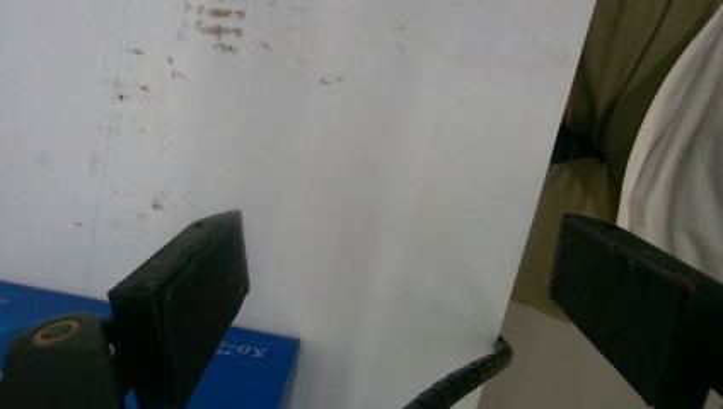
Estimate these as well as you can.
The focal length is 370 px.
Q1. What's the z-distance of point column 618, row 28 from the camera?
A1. Around 13.1 inches.

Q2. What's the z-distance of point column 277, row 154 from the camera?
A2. Around 9.9 inches.

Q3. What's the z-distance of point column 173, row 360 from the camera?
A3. Around 2.6 inches.

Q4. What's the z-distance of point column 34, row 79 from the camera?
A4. Around 9.7 inches.

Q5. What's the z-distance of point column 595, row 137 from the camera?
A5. Around 15.7 inches.

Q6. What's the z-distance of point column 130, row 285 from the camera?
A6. Around 2.5 inches.

